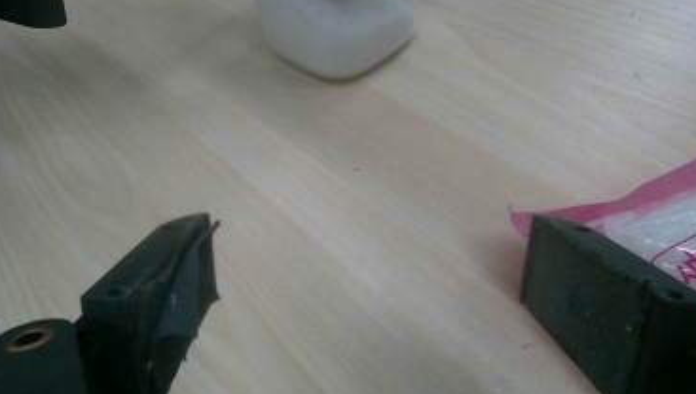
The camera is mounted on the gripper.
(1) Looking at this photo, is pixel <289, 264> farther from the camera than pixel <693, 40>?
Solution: No.
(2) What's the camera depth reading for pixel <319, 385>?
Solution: ~13.1 cm.
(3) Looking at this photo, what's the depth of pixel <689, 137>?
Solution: ~17.9 cm.
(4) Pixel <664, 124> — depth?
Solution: ~18.4 cm.
